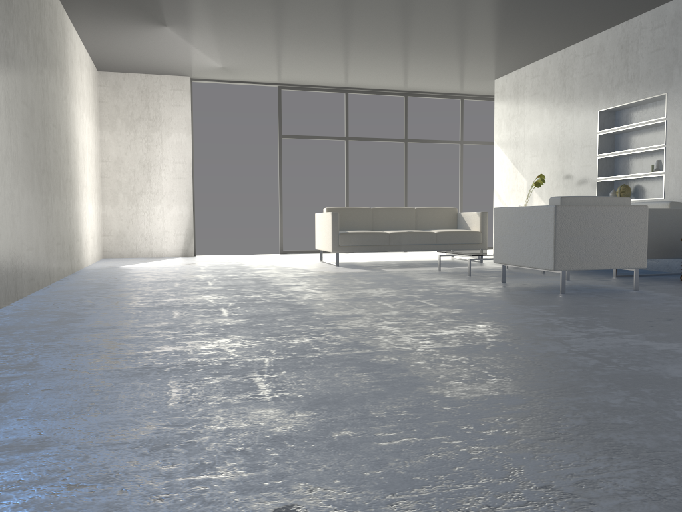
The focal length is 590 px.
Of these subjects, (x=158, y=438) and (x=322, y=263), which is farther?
(x=322, y=263)

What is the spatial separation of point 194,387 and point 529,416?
957 mm

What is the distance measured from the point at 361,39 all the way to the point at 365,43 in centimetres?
14

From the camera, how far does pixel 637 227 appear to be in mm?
4074

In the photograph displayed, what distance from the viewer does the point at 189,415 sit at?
1523 millimetres

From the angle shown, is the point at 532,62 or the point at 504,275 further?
the point at 532,62

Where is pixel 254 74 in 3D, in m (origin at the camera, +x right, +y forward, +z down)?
(-1.19, 8.08, -2.48)

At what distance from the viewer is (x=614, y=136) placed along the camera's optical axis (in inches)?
255

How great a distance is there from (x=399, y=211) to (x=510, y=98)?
2432mm

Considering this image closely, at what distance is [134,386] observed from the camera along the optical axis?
70.5 inches

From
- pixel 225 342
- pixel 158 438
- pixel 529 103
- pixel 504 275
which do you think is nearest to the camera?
pixel 158 438

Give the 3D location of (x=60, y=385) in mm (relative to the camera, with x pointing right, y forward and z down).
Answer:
(-858, 1809, 395)

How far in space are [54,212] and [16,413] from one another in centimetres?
382

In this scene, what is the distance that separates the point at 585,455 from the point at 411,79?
7737 millimetres

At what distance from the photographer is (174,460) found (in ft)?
4.05

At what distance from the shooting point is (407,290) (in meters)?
4.21

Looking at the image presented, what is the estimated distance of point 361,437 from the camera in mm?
1359

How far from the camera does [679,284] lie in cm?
451

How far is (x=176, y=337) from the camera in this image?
2.54 m

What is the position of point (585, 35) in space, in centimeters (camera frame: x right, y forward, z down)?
(267, 645, -240)

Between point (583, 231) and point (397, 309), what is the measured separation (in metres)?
1.54

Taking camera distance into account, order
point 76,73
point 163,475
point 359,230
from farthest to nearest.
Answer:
point 359,230 > point 76,73 > point 163,475
